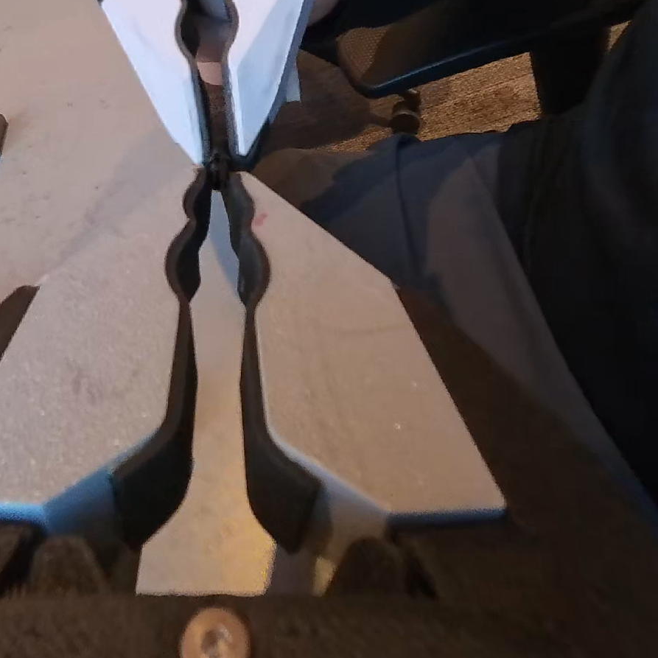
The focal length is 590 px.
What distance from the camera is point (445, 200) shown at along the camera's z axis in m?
0.364

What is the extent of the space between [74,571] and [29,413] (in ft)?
0.073

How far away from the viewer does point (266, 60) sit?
5.80 inches

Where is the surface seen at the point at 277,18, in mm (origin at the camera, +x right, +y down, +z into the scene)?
(-14, -84, 149)

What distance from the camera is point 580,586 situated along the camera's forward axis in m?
0.068

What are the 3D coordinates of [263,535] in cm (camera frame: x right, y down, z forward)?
(-2.3, 6.2, 19.9)

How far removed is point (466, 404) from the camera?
83 mm

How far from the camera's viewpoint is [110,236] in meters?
0.101

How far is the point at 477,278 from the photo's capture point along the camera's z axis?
0.329 metres

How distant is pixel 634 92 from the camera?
0.248m

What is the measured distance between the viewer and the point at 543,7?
38.0 cm

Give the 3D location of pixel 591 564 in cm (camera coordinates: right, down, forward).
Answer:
(2.5, 2.2, 7.0)

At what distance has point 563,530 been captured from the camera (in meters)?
0.072
